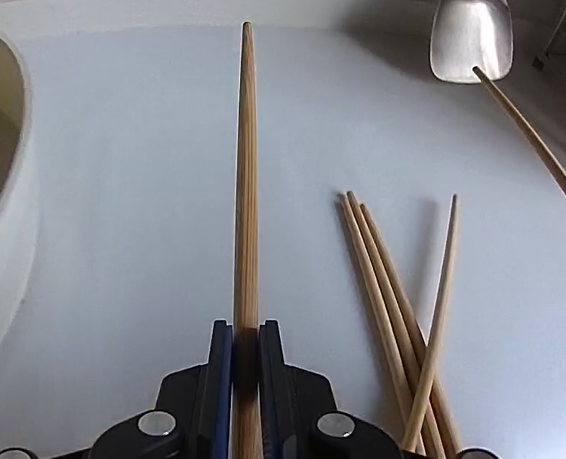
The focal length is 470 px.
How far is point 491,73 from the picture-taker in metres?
0.373

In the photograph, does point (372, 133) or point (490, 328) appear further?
point (372, 133)

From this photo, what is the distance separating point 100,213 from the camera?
0.251 m

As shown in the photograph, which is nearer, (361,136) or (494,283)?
(494,283)

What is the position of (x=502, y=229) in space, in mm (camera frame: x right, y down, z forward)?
(151, 1, 294)

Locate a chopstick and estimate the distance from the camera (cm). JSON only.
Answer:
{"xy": [245, 181], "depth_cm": 16.4}

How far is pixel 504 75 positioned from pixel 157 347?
372mm

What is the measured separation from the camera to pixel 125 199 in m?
0.259

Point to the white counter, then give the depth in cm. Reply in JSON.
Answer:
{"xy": [132, 205], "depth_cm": 25.8}

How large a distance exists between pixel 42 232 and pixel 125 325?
7.7 centimetres

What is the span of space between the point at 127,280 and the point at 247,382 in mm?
136

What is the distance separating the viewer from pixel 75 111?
29.5cm

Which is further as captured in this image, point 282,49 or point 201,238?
point 282,49

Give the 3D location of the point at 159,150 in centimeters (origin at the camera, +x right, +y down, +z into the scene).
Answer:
(-7.8, -5.0, 28.5)

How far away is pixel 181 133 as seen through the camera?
0.296 metres

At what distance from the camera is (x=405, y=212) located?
28.7cm

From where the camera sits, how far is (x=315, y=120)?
0.323 metres

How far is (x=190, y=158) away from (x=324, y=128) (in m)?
0.098

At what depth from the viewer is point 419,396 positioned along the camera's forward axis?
0.686 feet
